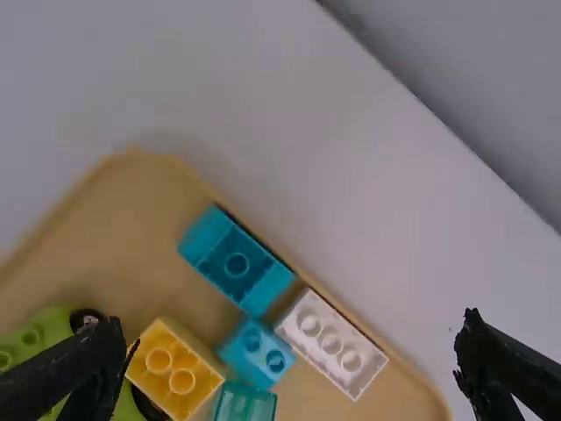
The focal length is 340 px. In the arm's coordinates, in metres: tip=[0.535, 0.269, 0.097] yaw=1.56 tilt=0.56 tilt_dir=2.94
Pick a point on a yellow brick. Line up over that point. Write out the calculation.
Yellow brick: pixel (177, 371)
Spot straight below the gripper: (269, 292)
Offset right in the picture ≈ -0.048 m
Offset up in the picture ≈ -0.041 m
Picture right, in the arm's axes = (cos(yaw), sin(yaw)) = (cos(1.56), sin(1.56)) = (0.011, 1.000)
Picture up, in the arm's axes = (-sin(yaw), cos(yaw)) = (-1.000, 0.011)
Move = offset right · picture right + offset up · picture up = -0.048 · (0.011, 1.000) + (-0.041) · (-1.000, 0.011) = (0.040, -0.048) m
Goal = tip + move = (0.535, 0.269) + (0.040, -0.048) = (0.575, 0.221) m
Distance to move = √(0.040² + (-0.048)²) = 0.062 m
Lined up before moving (within 0.02 m)? 0.062 ≥ 0.02, so no
